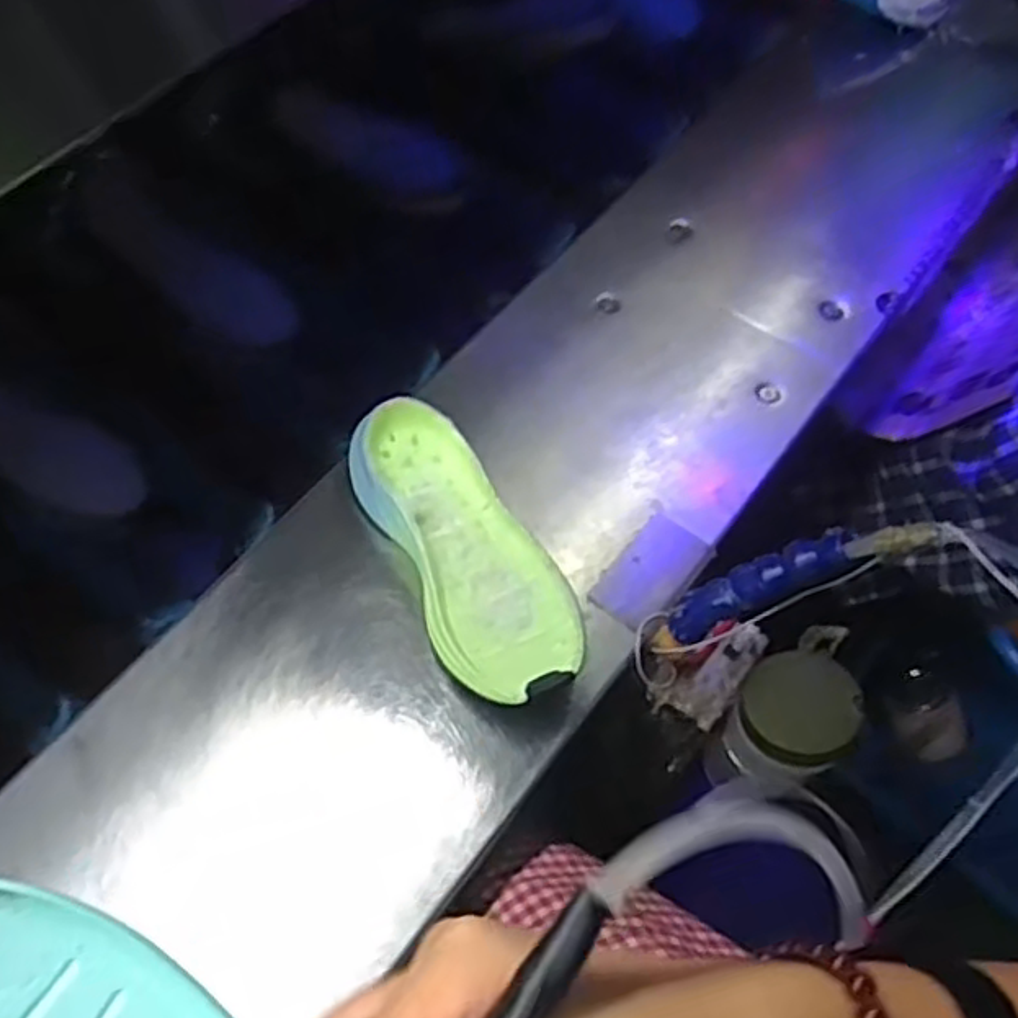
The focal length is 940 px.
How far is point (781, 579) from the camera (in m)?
0.512
